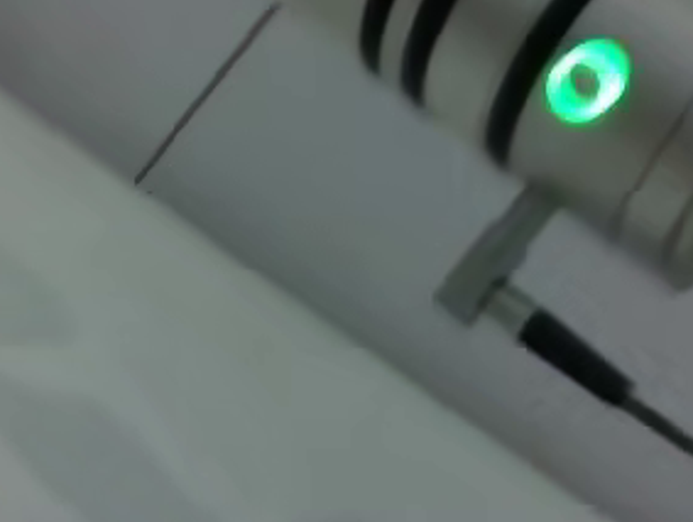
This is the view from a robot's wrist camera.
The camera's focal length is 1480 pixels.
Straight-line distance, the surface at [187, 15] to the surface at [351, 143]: 88 mm.
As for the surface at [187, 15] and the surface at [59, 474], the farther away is the surface at [187, 15].
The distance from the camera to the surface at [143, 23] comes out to 612 mm.
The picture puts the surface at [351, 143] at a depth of 637 mm.
